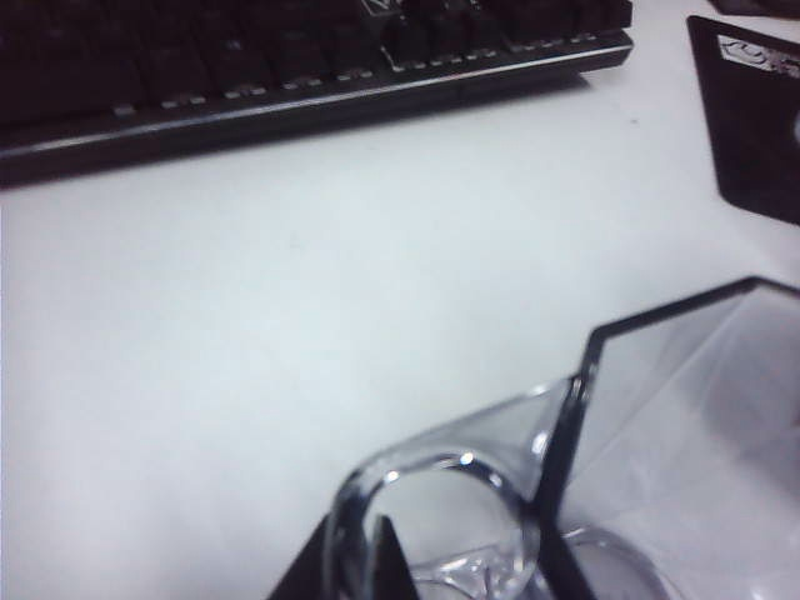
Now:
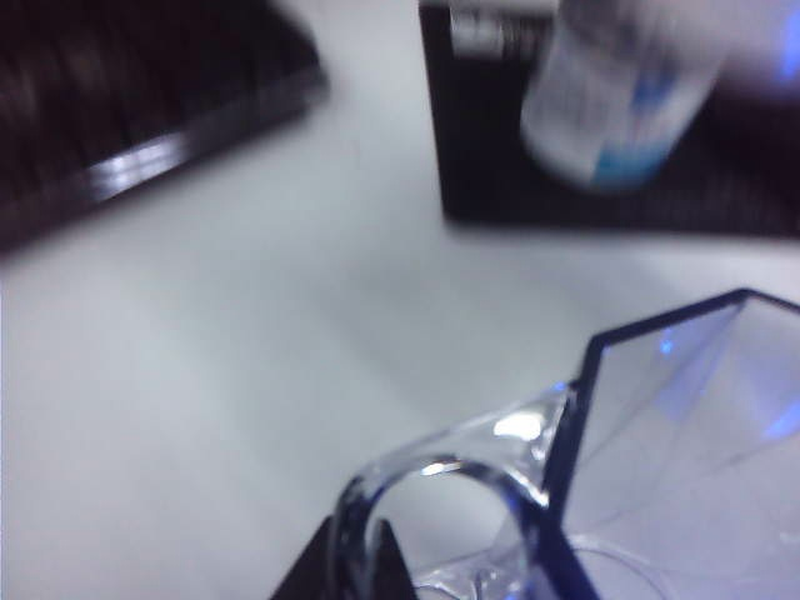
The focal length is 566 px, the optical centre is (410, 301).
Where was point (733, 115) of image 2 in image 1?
out of view
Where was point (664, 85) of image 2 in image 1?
out of view
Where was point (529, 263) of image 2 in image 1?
out of view
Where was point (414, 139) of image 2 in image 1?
[685, 117]
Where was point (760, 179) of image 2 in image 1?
out of view
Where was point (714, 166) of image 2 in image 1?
out of view
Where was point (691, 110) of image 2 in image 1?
out of view
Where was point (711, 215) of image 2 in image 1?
out of view
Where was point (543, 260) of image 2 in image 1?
out of view
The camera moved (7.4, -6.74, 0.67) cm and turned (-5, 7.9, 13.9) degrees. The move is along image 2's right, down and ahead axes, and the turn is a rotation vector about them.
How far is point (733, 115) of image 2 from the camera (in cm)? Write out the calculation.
Match in image 1: out of view, so can't triangulate
Depth ≈ 33.2 cm
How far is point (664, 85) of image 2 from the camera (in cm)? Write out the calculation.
Match in image 1: out of view, so can't triangulate
Depth ≈ 25.5 cm
